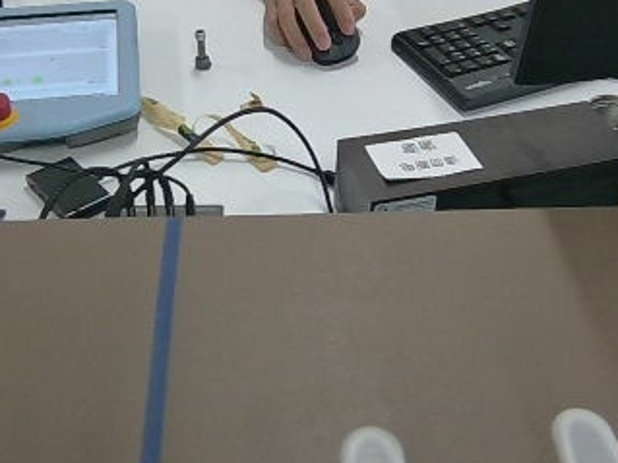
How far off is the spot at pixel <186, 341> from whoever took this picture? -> 51.0cm
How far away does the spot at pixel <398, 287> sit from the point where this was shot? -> 54.5cm
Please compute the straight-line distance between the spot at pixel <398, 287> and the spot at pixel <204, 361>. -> 12.5cm
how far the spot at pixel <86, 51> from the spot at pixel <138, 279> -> 40.1cm
